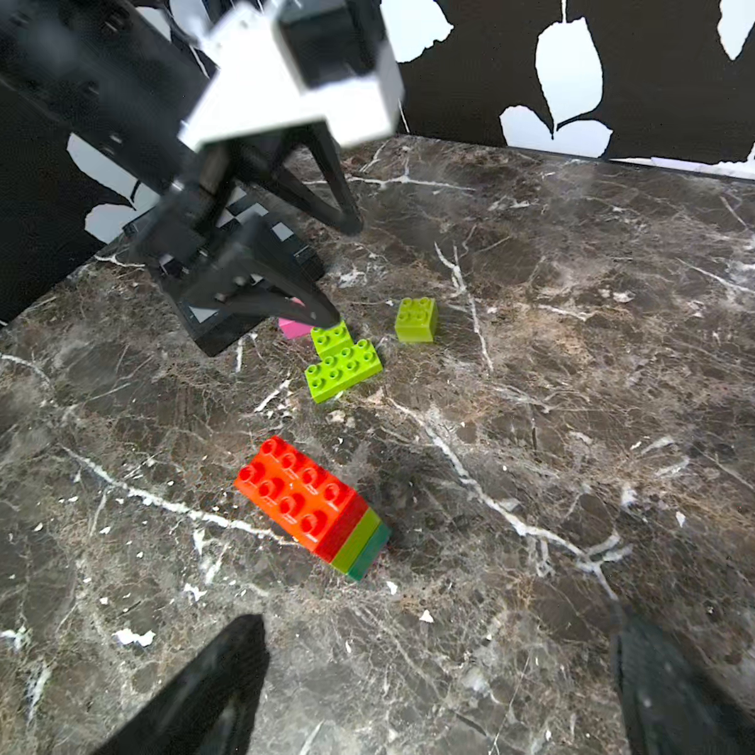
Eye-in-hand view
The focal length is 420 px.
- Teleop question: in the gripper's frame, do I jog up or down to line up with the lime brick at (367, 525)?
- It's down in the gripper's frame.
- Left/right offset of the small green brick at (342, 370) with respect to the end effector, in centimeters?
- Estimate: 8.3cm left.
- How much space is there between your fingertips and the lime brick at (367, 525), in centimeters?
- I estimate 13.5cm.
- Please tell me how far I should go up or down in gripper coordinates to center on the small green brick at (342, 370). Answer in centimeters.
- You'd move 6.2cm down.
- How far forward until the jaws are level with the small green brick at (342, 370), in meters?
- 0.268m.
